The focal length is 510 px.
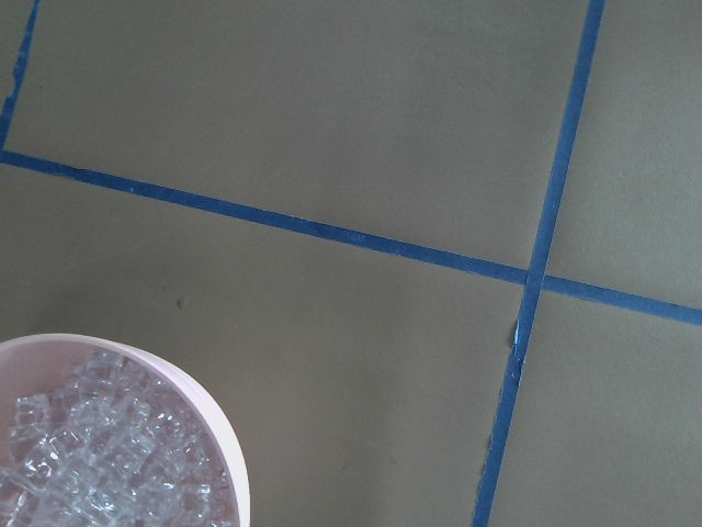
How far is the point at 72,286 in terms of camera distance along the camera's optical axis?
1.211 feet

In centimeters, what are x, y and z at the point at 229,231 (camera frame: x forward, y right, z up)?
(36.1, -8.7, 2.2)

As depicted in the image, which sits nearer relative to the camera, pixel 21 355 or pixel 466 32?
pixel 21 355

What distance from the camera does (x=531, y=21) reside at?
1.154 ft

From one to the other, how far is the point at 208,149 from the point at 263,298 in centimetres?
11.5

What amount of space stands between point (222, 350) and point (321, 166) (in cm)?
14.7

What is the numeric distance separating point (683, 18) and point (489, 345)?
0.849 feet

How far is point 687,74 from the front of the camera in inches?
13.38

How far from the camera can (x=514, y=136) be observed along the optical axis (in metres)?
0.35

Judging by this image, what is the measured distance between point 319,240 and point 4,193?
24.2 centimetres

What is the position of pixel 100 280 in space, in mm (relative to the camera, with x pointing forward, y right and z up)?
(367, -183, -14)

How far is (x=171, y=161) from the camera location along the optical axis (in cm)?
36.9

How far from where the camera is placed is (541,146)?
34.5cm

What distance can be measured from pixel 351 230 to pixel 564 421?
0.619ft

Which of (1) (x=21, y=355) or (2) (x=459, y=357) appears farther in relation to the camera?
(2) (x=459, y=357)

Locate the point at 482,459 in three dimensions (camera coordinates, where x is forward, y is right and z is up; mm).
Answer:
(333, 85, -130)

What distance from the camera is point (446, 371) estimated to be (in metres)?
0.34

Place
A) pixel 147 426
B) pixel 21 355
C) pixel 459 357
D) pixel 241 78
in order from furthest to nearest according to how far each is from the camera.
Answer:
1. pixel 241 78
2. pixel 459 357
3. pixel 147 426
4. pixel 21 355

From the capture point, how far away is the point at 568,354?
33.3cm

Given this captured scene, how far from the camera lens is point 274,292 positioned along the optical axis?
355mm

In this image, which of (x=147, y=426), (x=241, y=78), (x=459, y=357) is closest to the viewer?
(x=147, y=426)

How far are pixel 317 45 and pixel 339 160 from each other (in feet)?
0.28

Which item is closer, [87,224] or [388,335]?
[388,335]
